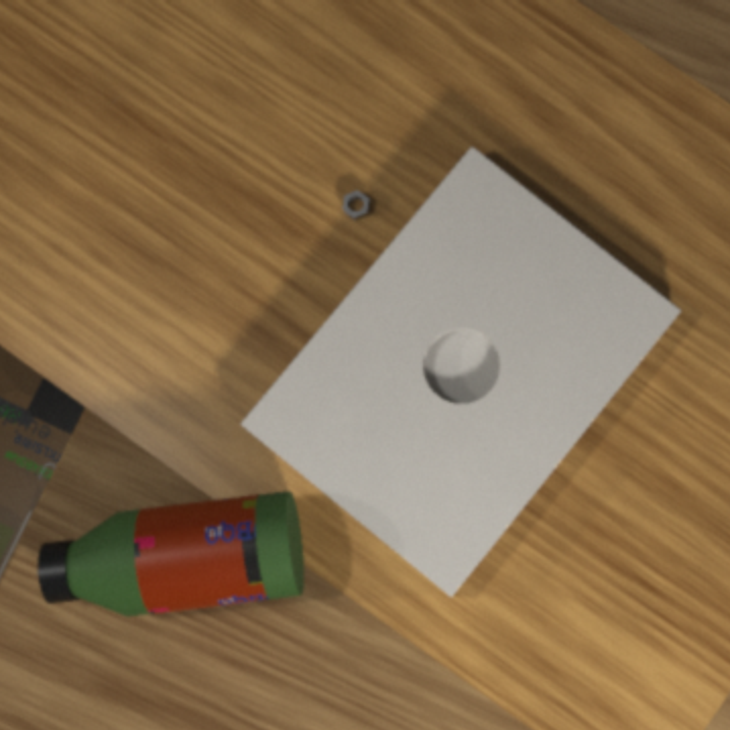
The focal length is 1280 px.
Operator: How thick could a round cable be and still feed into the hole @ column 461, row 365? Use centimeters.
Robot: 3.9
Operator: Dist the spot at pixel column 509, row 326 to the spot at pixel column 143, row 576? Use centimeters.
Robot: 21.4
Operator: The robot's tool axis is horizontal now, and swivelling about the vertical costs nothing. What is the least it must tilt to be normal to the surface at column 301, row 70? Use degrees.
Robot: 90
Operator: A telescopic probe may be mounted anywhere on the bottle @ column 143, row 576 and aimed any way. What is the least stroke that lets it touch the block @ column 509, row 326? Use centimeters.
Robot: 1.0
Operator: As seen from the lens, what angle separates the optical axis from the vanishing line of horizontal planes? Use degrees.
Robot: 81
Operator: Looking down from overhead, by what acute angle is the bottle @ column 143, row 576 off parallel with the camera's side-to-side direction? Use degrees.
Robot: 6
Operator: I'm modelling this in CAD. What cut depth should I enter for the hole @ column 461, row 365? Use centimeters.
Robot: 1.0
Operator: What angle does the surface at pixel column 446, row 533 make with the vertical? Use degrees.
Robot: 90
